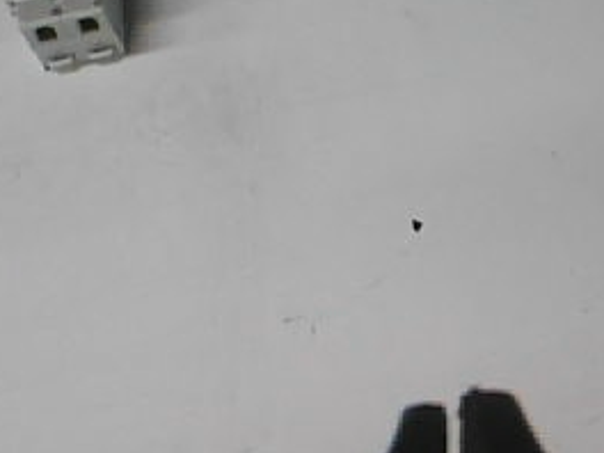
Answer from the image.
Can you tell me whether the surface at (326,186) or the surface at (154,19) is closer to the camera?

The surface at (326,186).

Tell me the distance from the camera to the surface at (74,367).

Approximately 414 millimetres.

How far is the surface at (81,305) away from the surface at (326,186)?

Approximately 99 millimetres.

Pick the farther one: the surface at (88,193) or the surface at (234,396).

The surface at (88,193).

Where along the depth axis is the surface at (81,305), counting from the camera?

Approximately 428 millimetres.

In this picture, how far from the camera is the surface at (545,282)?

Approximately 393 millimetres.

